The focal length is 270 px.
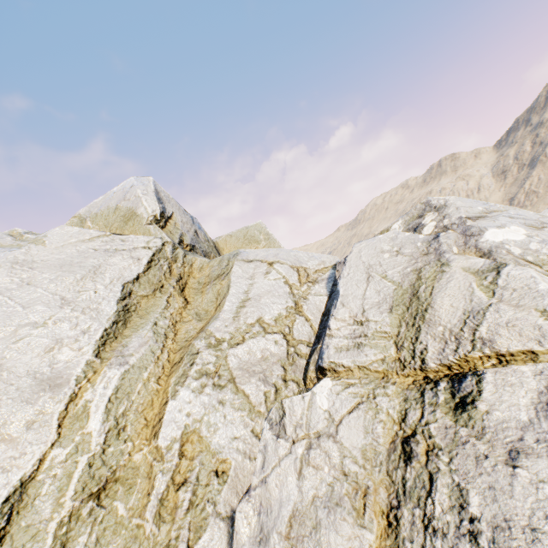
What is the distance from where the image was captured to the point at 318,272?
344 inches

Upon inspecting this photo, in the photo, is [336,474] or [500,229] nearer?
[336,474]

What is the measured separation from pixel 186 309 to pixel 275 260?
304 centimetres

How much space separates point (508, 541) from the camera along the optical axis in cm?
240

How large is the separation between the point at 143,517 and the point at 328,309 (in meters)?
5.53

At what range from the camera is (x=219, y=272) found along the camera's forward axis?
28.1 ft

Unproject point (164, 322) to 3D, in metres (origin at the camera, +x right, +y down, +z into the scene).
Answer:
(-2.83, 1.25, 7.10)

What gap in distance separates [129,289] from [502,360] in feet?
24.8

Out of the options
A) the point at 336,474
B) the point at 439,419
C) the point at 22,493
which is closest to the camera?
the point at 439,419

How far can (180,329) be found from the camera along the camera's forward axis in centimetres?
732

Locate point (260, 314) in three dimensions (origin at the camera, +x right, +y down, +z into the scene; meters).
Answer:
(-0.35, 1.06, 7.17)

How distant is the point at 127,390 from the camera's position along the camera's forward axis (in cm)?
546

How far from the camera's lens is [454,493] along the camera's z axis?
2.89m

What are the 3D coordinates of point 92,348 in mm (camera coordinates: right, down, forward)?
(-3782, 1547, 5723)

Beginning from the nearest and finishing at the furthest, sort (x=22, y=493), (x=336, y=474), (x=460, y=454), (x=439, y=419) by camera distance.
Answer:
(x=460, y=454) → (x=439, y=419) → (x=336, y=474) → (x=22, y=493)

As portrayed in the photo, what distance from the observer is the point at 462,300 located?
4.05 m

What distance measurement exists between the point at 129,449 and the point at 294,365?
3.65m

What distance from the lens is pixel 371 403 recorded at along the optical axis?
416 cm

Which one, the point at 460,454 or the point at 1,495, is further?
the point at 1,495

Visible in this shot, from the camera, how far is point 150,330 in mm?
6656

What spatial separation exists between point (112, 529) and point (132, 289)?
476 cm

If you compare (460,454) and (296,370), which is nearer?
(460,454)

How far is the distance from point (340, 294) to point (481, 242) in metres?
2.58
